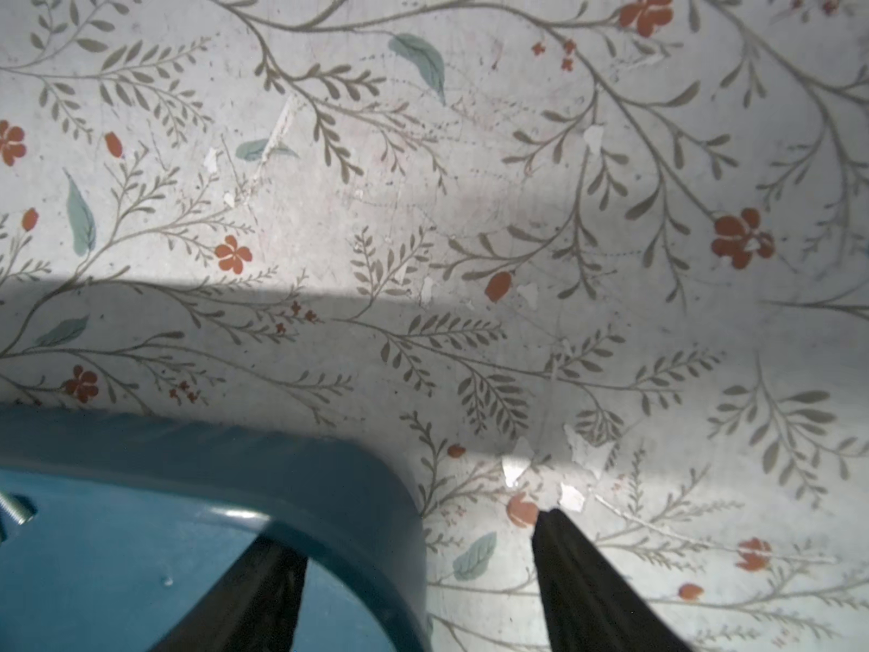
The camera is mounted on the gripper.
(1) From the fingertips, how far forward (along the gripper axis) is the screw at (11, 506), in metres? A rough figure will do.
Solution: About 0.04 m.
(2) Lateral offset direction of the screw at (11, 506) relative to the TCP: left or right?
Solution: That's left.
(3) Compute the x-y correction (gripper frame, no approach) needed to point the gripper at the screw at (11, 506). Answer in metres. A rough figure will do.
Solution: Move 0.18 m to the left and 0.05 m down.
